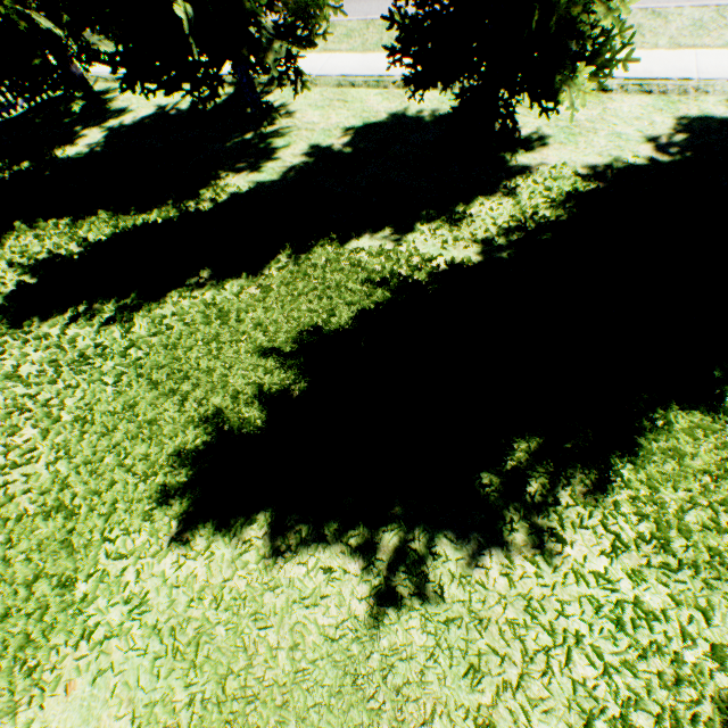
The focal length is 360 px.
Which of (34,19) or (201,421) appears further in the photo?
(34,19)

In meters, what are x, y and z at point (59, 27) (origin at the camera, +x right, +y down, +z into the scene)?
(-6.87, -7.59, 8.22)

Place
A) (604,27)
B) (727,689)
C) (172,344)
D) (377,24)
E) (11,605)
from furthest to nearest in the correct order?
(377,24) → (604,27) → (172,344) → (11,605) → (727,689)

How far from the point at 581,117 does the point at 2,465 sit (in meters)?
10.2

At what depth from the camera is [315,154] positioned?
760 cm

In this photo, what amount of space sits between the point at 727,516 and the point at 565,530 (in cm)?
127

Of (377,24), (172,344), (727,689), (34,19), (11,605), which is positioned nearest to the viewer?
(727,689)

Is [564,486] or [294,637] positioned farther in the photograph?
[564,486]

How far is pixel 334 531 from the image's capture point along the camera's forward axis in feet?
10.4

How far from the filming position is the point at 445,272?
4.89 metres

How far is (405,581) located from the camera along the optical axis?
2.90 metres

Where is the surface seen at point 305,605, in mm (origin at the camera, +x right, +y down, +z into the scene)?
(-452, 1865, 2809)

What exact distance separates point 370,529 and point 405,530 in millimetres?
304

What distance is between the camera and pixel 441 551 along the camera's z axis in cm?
300

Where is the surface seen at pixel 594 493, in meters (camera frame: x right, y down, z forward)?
(1.96, 1.10, 3.10)

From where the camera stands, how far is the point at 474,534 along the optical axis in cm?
304

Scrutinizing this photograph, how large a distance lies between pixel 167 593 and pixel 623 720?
330 centimetres

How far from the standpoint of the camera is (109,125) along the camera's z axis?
31.9 feet

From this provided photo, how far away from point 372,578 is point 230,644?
3.78 feet

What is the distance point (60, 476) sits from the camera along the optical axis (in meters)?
3.71

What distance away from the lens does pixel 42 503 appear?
349cm

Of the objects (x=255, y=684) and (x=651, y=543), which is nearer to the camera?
(x=255, y=684)

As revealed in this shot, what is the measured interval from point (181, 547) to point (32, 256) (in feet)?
19.5
